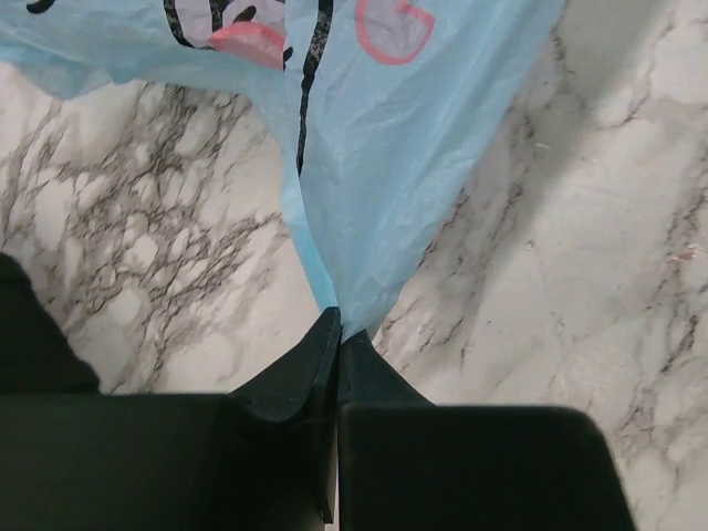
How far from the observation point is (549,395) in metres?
0.219

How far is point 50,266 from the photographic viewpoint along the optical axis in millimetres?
337

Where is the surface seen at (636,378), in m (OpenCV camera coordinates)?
(0.134, 0.052, 0.206)

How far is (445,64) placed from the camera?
0.163 metres

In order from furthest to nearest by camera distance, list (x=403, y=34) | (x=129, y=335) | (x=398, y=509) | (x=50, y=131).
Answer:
1. (x=50, y=131)
2. (x=129, y=335)
3. (x=403, y=34)
4. (x=398, y=509)

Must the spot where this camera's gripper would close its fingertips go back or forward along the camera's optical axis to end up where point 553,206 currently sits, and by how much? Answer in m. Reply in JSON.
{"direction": "forward", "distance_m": 0.069}

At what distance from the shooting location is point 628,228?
0.207 metres

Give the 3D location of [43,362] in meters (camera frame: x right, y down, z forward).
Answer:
(-0.214, 0.062, 0.292)

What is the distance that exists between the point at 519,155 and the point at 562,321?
0.287ft

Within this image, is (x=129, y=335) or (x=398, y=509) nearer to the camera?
(x=398, y=509)

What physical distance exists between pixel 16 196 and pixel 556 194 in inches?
15.85

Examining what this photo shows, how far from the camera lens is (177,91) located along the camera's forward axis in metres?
0.296

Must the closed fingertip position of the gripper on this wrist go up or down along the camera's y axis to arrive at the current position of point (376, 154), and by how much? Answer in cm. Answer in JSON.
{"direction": "up", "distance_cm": 6.3}

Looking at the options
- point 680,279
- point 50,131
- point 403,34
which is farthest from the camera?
point 50,131

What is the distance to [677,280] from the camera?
7.88 inches

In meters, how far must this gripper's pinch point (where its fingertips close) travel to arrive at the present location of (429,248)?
0.105

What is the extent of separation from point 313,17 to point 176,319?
212 millimetres

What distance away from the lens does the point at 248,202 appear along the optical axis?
0.277 meters

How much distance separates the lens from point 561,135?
0.217 metres

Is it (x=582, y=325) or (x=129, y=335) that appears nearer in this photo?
(x=582, y=325)

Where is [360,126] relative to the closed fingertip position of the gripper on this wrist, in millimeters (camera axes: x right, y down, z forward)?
(8, -74, 16)

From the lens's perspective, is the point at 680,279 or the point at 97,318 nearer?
the point at 680,279

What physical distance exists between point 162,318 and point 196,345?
0.034 metres

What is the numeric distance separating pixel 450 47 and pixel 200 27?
0.326ft

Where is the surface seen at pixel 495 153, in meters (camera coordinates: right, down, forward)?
(0.073, -0.062, 0.227)

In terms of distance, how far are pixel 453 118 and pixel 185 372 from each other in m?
0.237

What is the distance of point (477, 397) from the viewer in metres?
0.230
